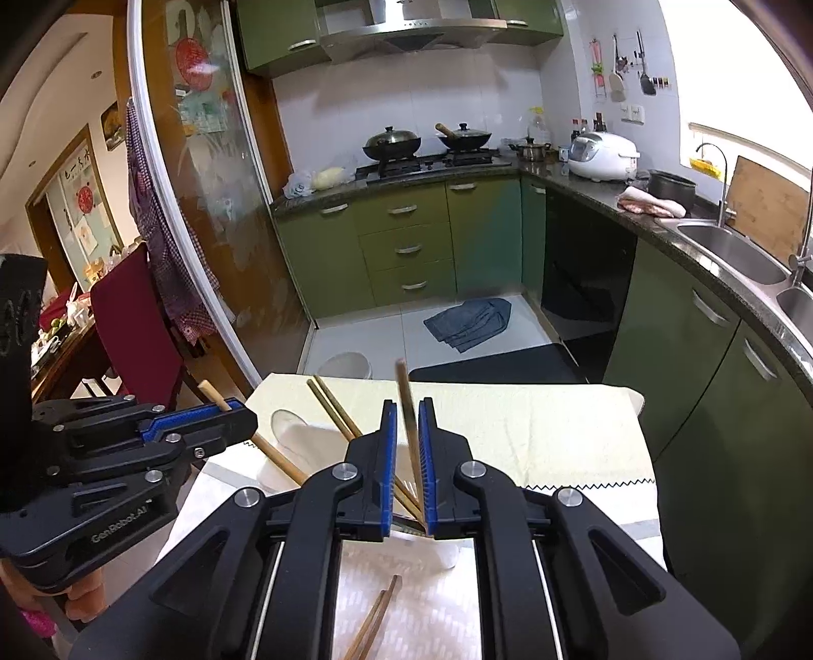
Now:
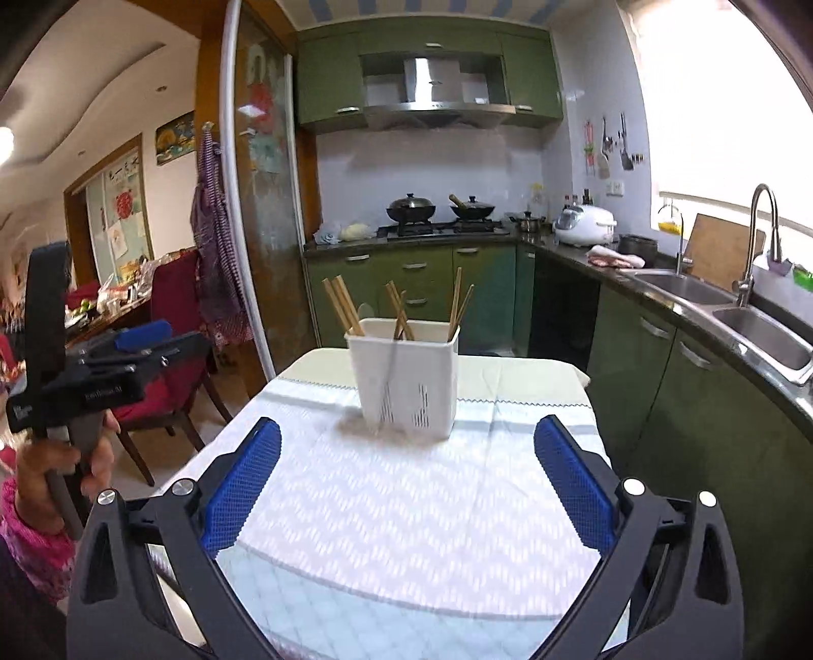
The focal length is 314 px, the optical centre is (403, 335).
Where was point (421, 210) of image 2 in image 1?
[404, 144]
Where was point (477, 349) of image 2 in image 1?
[482, 295]
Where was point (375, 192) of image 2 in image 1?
[348, 129]
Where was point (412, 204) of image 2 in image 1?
[392, 139]
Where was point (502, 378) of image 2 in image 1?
[532, 431]
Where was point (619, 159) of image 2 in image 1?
[637, 81]
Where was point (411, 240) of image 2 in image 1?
[395, 181]
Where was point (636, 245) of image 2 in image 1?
[671, 187]
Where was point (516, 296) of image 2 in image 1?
[523, 235]
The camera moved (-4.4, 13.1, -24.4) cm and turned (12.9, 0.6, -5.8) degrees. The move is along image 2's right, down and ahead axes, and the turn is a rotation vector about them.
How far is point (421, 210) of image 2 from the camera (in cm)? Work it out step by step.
Same point in image 1: (404, 144)
Lens distortion: too large to triangulate
Estimated depth: about 183.9 cm
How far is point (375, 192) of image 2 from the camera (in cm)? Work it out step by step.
Same point in image 1: (348, 129)
Lens distortion: too large to triangulate
Estimated depth: about 211.8 cm
